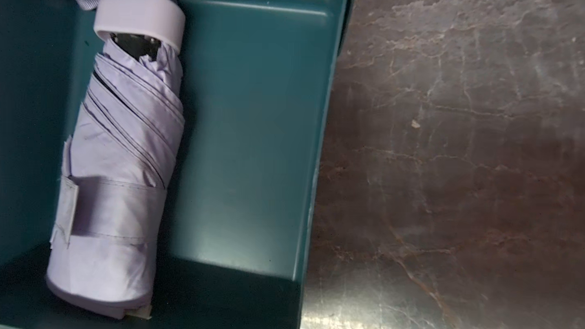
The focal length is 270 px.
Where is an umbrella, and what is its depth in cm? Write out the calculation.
Position in the image: (121, 149)
Edges: (66, 142), (175, 162)
Span in the image = √((175 − 66)² + (162 − 142)²) = 111 px
True span ≈ 6.3 cm
Distance from the camera = focal length × true span / span in the image = 270 × 6.3 / 111 = 15.3 cm
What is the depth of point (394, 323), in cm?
17.9
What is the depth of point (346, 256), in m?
0.182
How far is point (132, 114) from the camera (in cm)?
15.3
